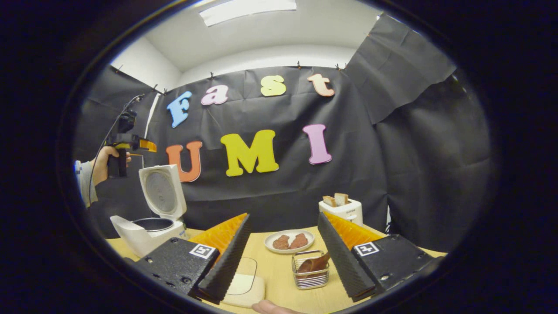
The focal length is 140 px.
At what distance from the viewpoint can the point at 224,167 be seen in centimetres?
87.4

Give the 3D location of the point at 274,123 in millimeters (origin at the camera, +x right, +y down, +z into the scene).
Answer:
(-39, -278, 901)

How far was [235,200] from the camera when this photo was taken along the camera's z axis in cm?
84.4

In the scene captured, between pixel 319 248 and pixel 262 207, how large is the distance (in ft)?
1.689

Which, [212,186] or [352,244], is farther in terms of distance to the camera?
[212,186]

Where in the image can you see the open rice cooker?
[151,221]

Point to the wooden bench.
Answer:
(279, 270)

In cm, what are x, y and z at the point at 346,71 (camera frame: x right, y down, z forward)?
(65.1, -99.4, 99.6)

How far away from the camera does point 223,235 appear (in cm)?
9.9

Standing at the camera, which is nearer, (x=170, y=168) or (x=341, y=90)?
(x=170, y=168)

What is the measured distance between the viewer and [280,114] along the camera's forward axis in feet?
3.005

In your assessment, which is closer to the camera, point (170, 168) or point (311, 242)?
point (170, 168)

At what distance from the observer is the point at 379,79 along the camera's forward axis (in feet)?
2.165

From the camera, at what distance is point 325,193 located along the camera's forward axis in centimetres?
85.5

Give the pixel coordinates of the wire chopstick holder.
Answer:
(310, 269)

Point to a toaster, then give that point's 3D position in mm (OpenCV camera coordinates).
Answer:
(341, 209), at (206, 191, 417)

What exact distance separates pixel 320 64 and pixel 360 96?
0.602 metres

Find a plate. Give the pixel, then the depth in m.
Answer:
(289, 241), 0.489 m

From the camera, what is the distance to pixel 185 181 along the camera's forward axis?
31.53 inches

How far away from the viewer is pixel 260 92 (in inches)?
36.83

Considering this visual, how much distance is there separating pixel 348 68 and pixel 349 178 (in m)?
1.170

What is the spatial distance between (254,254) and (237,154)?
0.671 m
